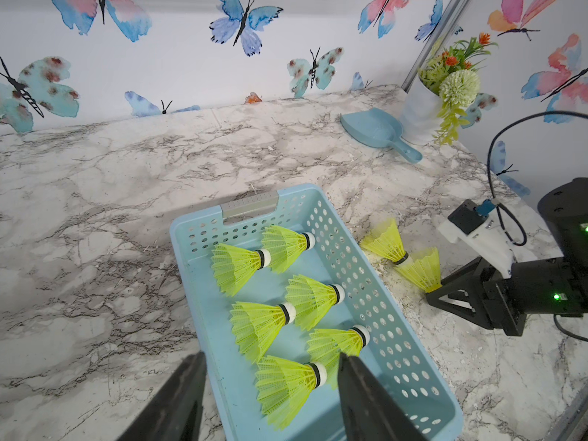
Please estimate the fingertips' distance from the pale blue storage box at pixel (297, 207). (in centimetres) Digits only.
28.4
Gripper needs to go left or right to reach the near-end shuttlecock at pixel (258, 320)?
left
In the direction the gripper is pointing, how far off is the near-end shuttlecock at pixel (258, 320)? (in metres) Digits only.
0.143
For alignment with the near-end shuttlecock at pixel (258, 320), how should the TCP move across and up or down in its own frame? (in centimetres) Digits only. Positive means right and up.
-1.4, -13.0
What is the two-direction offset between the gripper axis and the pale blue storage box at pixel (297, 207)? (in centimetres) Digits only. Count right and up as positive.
4.1, -5.6
